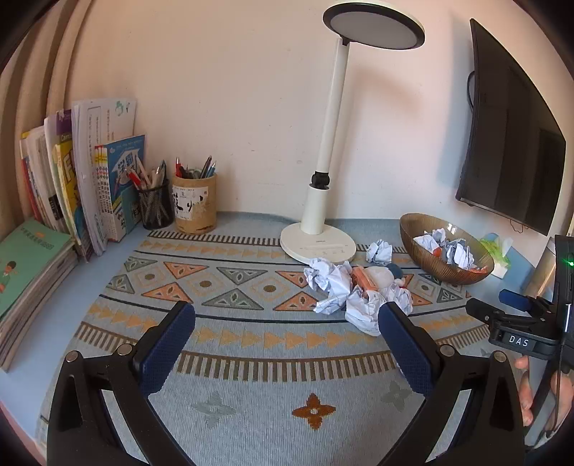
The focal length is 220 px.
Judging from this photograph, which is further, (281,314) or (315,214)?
(315,214)

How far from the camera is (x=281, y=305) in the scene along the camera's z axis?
301mm

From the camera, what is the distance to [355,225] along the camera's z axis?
21.19 inches

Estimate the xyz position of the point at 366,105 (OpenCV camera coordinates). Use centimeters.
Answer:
(18.3, -29.9, 40.0)

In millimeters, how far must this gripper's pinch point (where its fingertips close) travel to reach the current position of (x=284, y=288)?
207

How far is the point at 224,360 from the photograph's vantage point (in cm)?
21.4

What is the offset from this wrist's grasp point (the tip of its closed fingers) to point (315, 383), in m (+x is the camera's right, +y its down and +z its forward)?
(0.034, 0.122, 0.070)

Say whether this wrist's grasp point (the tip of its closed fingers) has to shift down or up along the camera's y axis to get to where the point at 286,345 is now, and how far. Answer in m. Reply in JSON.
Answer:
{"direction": "down", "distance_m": 0.093}

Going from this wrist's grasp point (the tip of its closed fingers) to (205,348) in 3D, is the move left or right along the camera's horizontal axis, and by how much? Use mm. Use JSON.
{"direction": "left", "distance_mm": 92}

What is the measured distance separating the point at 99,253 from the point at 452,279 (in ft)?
2.254

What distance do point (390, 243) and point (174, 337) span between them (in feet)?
1.716

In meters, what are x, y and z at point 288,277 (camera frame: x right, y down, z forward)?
(0.007, 0.062, 0.359)

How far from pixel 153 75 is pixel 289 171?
1.347 feet

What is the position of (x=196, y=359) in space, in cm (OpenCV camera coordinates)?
(-9.9, 13.5, 20.7)

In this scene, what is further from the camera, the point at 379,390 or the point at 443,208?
the point at 443,208

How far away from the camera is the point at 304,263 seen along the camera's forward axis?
396mm

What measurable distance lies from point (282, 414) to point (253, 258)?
0.888 feet

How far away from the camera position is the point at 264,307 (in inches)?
11.66

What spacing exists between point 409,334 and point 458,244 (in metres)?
0.332

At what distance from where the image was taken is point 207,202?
41.8 centimetres

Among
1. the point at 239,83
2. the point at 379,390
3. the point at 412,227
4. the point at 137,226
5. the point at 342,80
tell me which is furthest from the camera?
the point at 412,227

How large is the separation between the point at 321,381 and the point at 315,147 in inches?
17.14

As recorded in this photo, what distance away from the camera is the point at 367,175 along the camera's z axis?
484 millimetres

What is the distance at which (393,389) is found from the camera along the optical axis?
0.619 ft

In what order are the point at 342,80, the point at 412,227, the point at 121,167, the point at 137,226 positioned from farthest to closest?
the point at 412,227, the point at 137,226, the point at 121,167, the point at 342,80

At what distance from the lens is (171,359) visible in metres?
0.074

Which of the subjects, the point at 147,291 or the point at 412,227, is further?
the point at 412,227
